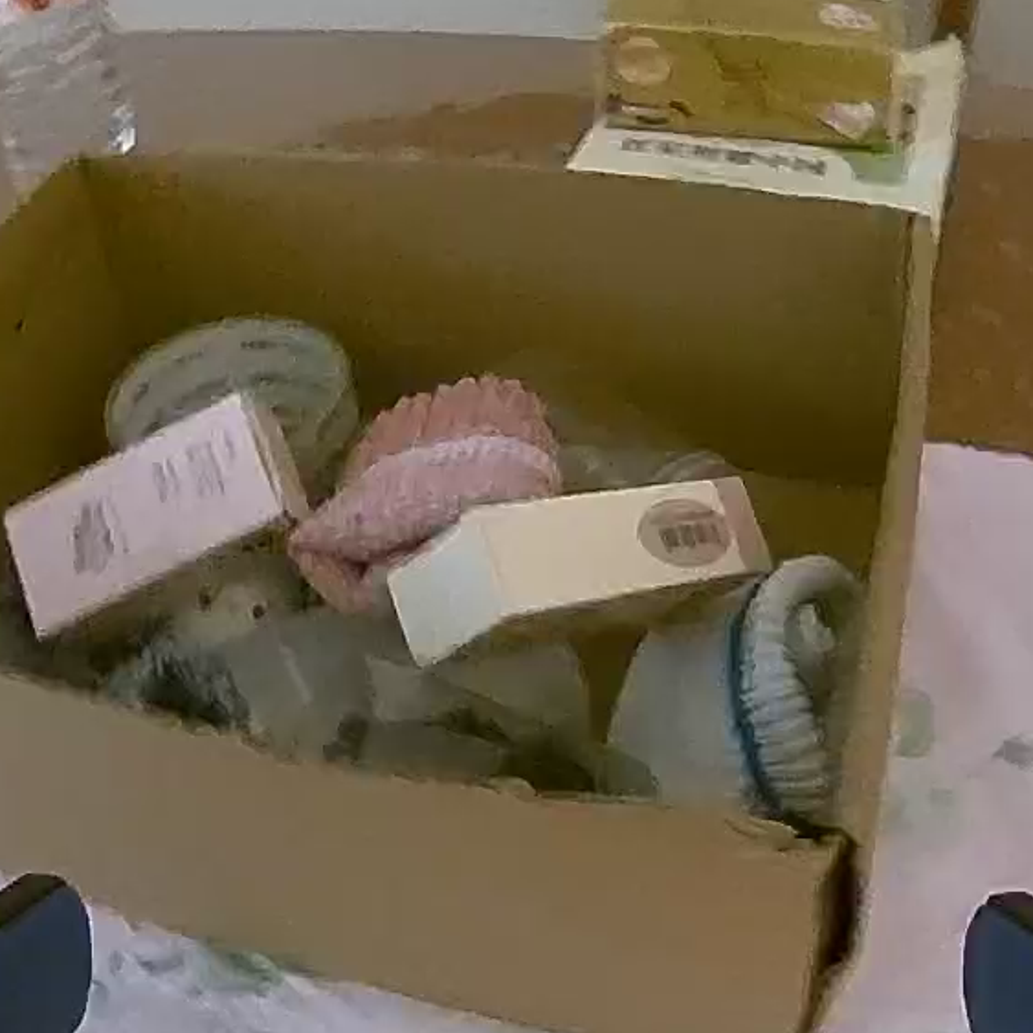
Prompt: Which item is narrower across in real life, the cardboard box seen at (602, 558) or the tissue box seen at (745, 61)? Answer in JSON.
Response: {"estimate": "cardboard box"}

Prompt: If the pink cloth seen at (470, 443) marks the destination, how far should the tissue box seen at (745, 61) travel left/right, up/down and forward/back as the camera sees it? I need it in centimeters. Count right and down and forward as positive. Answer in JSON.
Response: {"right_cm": -10.7, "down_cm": 18.7, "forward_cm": -19.9}

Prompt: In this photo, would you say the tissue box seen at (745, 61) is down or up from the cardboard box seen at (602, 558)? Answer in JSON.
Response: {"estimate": "up"}

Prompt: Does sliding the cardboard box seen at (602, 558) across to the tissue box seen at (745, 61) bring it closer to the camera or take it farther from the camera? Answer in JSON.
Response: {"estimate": "farther"}

